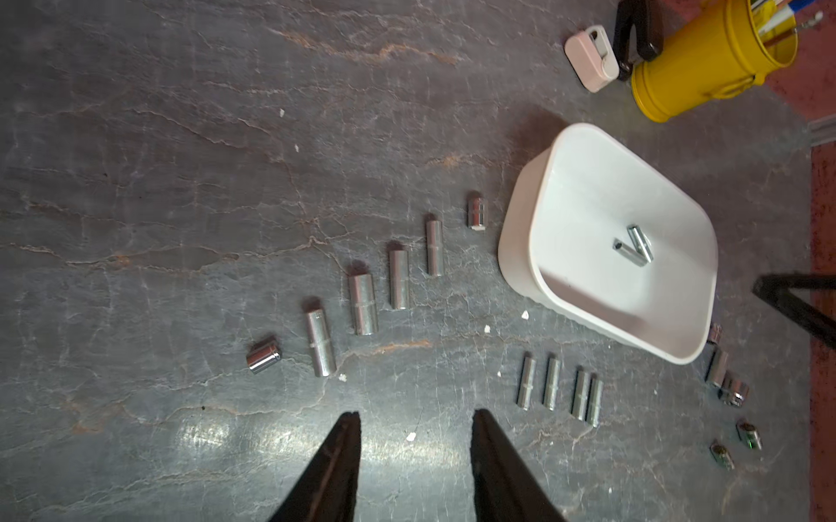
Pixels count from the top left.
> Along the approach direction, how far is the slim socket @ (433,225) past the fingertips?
It's 19.1 centimetres.
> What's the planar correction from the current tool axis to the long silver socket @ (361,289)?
Shift 4.3 centimetres to the left and 3.9 centimetres down.
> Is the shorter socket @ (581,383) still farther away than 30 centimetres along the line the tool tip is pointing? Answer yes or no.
no
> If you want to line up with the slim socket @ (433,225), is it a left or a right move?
Right.
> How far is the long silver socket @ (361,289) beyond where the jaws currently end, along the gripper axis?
Approximately 13.9 centimetres.
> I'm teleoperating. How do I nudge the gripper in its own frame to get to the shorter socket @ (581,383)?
The fingertips will meet the shorter socket @ (581,383) after a gripper-frame move of 18.2 centimetres to the right, 16.9 centimetres down and 16.5 centimetres forward.
